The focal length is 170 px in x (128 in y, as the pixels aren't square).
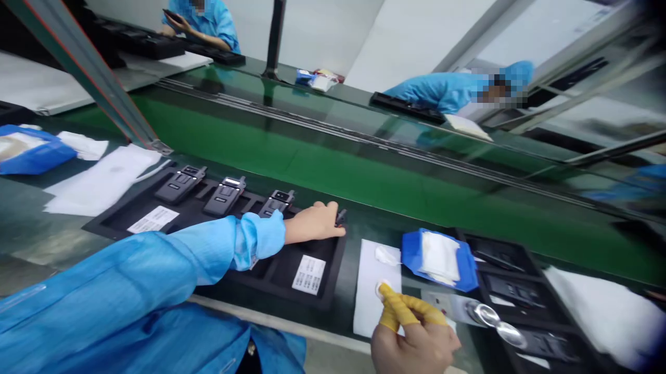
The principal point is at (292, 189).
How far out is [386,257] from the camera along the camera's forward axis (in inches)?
15.83

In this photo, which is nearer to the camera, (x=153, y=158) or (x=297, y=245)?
(x=297, y=245)

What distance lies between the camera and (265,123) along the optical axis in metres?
1.372

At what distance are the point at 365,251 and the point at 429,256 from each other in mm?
130

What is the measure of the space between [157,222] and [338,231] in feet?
1.238

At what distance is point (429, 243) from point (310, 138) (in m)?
1.907

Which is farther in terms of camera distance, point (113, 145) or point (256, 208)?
point (113, 145)

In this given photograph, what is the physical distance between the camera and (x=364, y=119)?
1796mm

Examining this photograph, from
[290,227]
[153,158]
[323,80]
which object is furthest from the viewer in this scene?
[323,80]

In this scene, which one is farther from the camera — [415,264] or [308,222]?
[415,264]

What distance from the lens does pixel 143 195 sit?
36.6 centimetres

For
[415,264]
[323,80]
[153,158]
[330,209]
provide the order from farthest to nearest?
[323,80] > [153,158] > [415,264] > [330,209]

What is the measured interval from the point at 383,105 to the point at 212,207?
131.0 cm

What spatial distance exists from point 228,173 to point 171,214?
18.3 centimetres

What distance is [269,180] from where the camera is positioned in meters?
0.491

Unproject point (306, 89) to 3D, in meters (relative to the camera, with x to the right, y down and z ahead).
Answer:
(0.086, -0.822, 1.035)

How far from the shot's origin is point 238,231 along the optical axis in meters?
0.245

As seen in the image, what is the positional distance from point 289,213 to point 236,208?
124 millimetres

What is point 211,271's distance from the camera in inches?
8.64

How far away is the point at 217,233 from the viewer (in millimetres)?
232

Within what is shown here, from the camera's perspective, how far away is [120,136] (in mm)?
455

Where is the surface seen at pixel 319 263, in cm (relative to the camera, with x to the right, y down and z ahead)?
(5.8, 20.9, 35.7)

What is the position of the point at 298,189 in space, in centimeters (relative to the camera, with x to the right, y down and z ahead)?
(1.9, 0.0, 48.4)
